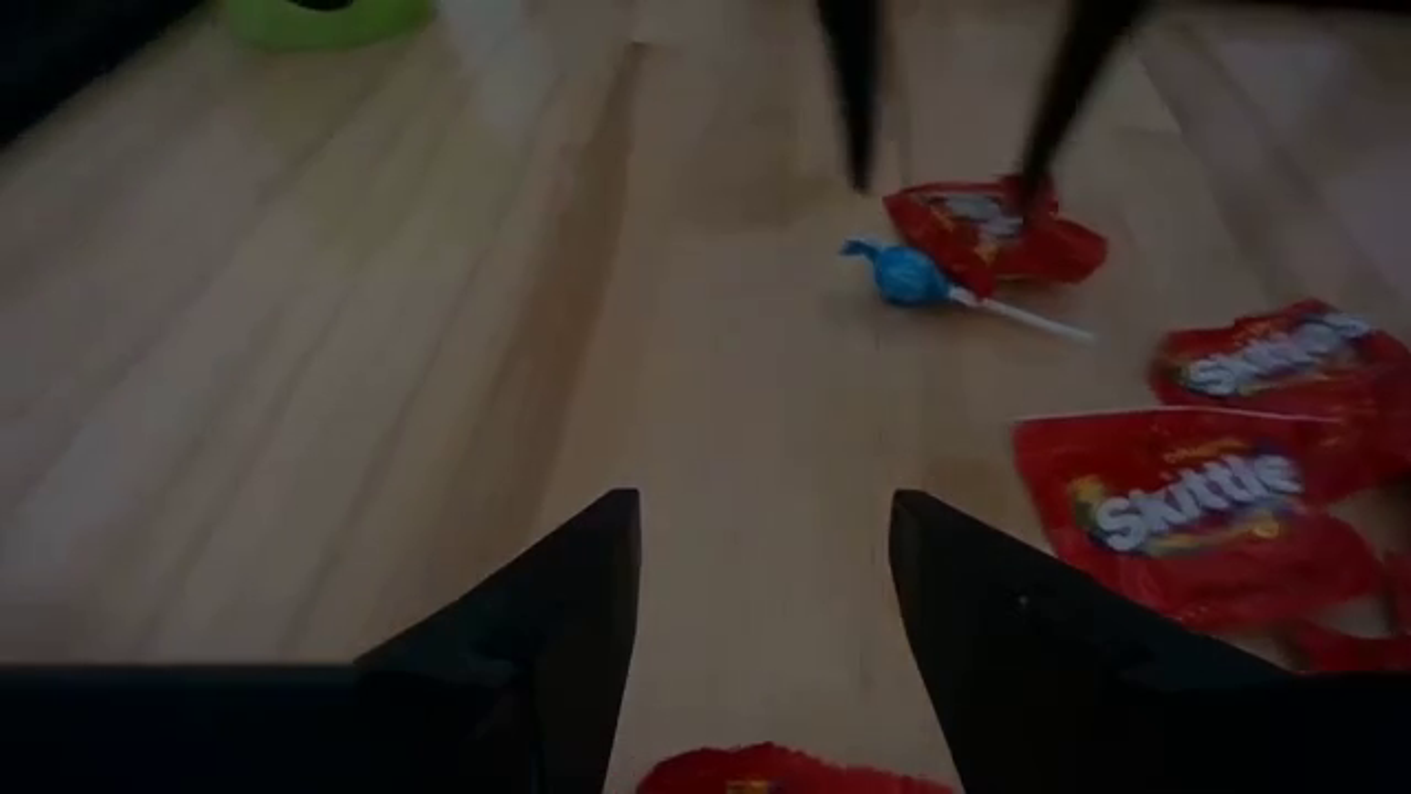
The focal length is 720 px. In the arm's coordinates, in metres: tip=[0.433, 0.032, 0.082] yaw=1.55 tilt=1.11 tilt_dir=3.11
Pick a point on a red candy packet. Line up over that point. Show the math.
Red candy packet: at (953, 219)
Going straight down, the gripper lands at: (748, 717)
Gap right in the image: about 0.082 m
Gap up in the image: about 0.172 m
Image right, in the arm's axes = (cos(yaw), sin(yaw)) = (cos(1.55), sin(1.55)) = (0.021, 1.000)
Image up, in the arm's axes = (-sin(yaw), cos(yaw)) = (-1.000, 0.021)
Move = gap right * image right + gap up * image up = 0.082 * (0.021, 1.000) + 0.172 * (-1.000, 0.021) = (-0.170, 0.086) m
Goal = tip + move = (0.433, 0.032) + (-0.170, 0.086) = (0.263, 0.118) m
Distance to move = sqrt((-0.170)^2 + 0.086^2) = 0.191 m
Lined up before the move (within 0.02 m)? 0.191 >= 0.02, so no
